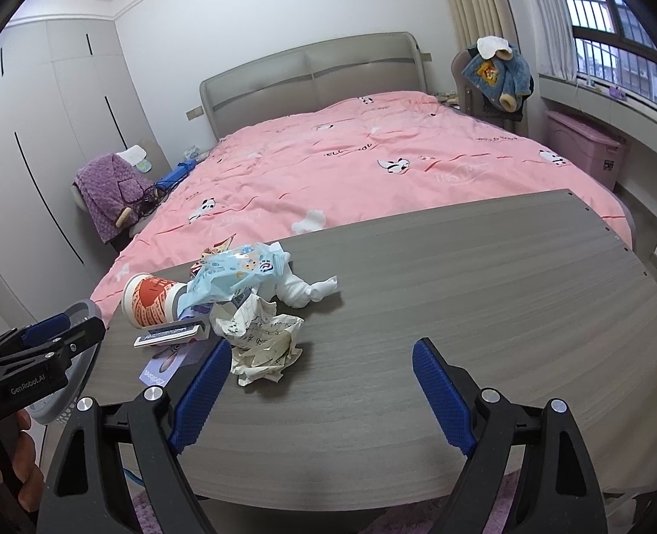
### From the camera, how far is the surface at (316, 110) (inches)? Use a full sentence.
Seen from the camera, the surface at (316, 110) lies at a depth of 74.0 in.

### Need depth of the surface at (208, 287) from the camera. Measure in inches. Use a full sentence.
The distance between the lens and the surface at (208, 287) is 8.2 in.

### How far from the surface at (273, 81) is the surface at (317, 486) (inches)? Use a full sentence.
Going straight from the surface at (317, 486) to the surface at (273, 81) covers 91.9 in.

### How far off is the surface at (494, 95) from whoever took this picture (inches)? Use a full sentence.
The surface at (494, 95) appears at a camera distance of 42.0 in.

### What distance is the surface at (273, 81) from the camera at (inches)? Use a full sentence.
Measured from the camera, the surface at (273, 81) is 68.5 in away.

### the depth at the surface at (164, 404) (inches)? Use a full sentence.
The z-distance from the camera to the surface at (164, 404) is 2.5 in.

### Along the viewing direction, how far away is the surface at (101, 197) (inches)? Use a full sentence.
From the viewpoint of this photo, the surface at (101, 197) is 38.1 in away.

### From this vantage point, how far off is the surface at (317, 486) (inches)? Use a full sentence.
The range from the camera to the surface at (317, 486) is 5.2 in.

